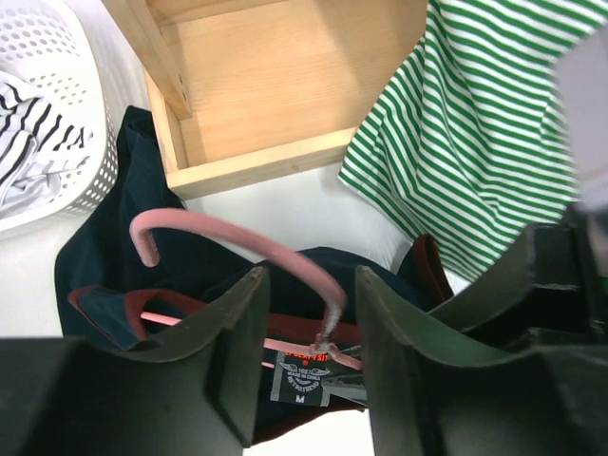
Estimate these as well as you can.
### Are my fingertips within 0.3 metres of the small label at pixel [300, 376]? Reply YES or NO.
YES.

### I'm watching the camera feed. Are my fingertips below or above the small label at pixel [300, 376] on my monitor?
Above.

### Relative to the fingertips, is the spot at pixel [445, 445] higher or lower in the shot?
Lower.

